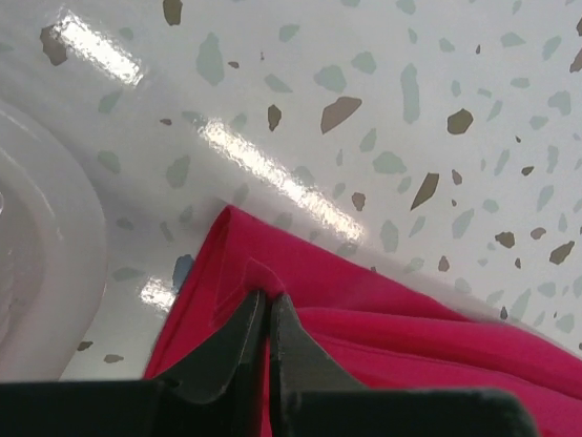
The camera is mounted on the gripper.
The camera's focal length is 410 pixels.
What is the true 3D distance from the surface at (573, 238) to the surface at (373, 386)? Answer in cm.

About 18.8 cm apart.

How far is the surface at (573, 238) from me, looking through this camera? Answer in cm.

It's about 30.0 cm away.

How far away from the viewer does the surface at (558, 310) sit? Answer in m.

Roughly 0.311 m from the viewpoint.

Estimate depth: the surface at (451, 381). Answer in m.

It's roughly 0.270 m from the lens.

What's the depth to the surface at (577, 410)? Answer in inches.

Somewhere near 12.6 in.

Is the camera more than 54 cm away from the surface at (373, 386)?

No.

